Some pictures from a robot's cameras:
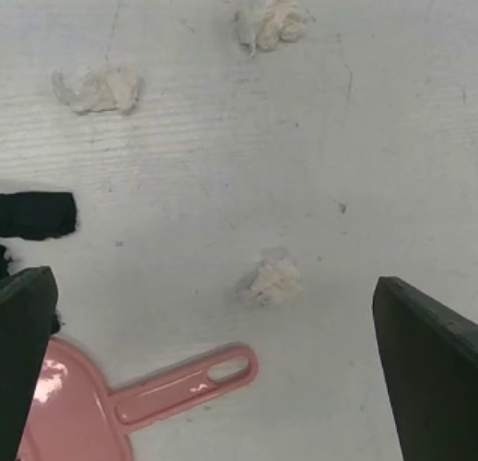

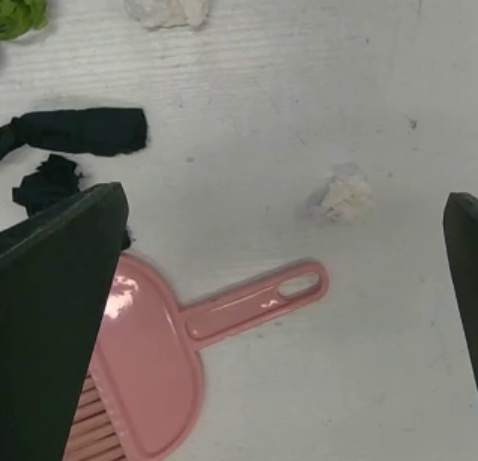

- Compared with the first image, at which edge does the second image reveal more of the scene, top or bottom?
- bottom
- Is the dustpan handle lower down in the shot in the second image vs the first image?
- no
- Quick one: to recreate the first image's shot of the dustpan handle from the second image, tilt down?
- no
